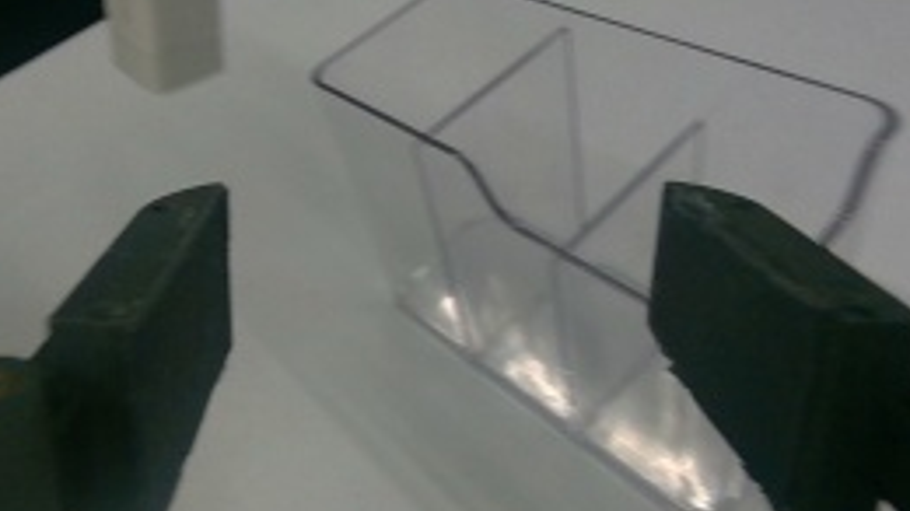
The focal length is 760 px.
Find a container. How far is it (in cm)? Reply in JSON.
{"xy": [519, 113], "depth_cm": 20.7}
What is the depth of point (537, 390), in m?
0.221
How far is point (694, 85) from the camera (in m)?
0.185
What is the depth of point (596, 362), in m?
0.180
